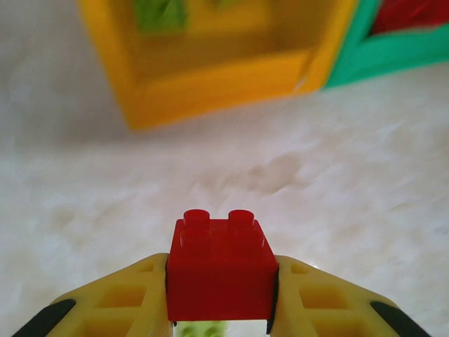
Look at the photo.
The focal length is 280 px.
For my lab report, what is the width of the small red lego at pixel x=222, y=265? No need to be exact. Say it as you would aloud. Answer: three centimetres
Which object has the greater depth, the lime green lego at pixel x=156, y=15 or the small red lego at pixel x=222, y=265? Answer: the lime green lego
